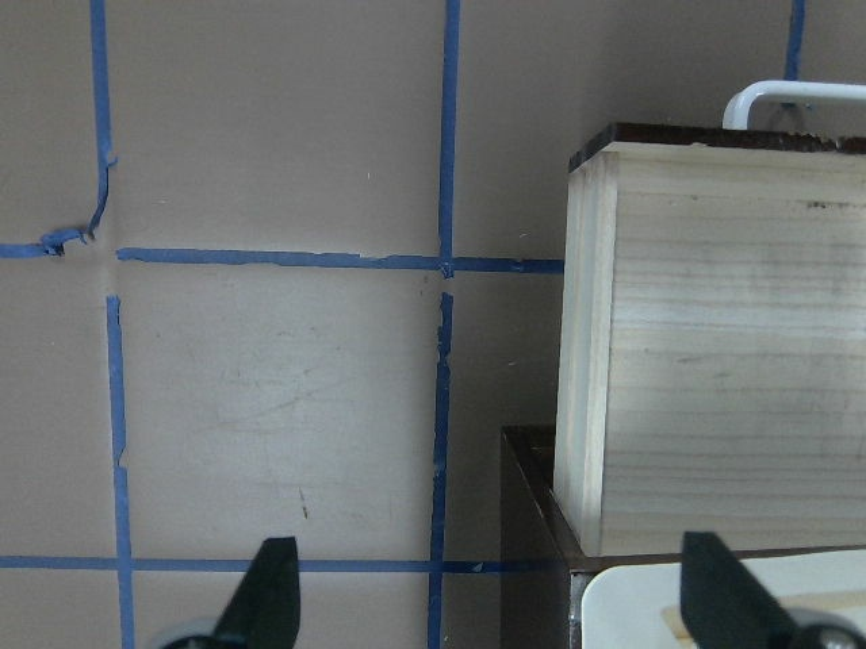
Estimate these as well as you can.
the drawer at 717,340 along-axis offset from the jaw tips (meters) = 0.202
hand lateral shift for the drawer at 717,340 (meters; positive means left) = -0.146
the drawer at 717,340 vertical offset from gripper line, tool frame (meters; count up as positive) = +0.028
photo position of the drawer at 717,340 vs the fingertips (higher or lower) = higher
